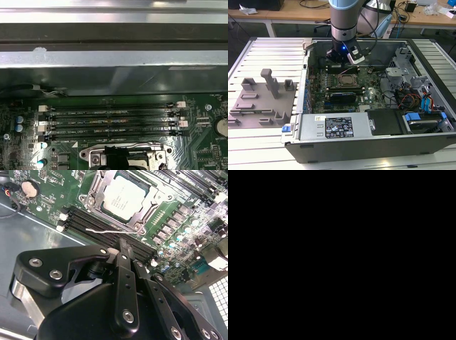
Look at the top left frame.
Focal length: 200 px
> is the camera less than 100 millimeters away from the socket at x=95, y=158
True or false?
False.
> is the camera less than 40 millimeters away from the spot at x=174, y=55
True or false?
False.
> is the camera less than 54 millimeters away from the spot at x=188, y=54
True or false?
False.
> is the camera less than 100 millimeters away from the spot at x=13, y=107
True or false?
False.
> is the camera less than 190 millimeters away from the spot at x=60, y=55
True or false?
True.
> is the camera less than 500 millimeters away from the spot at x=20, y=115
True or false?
True.
